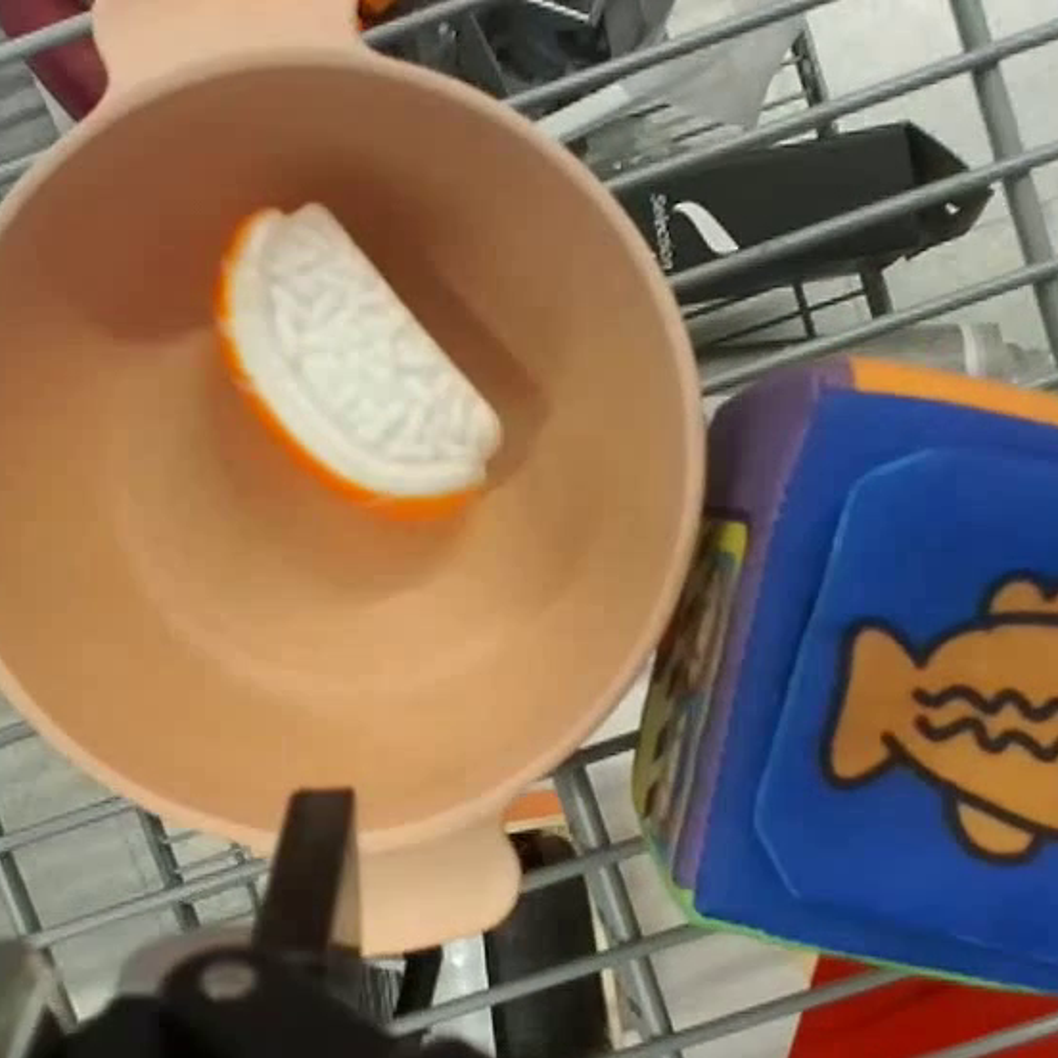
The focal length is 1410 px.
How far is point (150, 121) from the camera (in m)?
0.211
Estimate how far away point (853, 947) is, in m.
0.193
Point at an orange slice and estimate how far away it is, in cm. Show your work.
Position in the image: (365, 399)
Opposite edges: (234, 242), (453, 506)
Size in the image = √((453 - 234)² + (506 - 242)²) = 343 px
Physical size ≈ 5.5 cm
Distance = focal length × physical size / size in the image = 1410 × 5.5 / 343 = 22.6 cm
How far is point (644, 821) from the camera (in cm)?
24.0
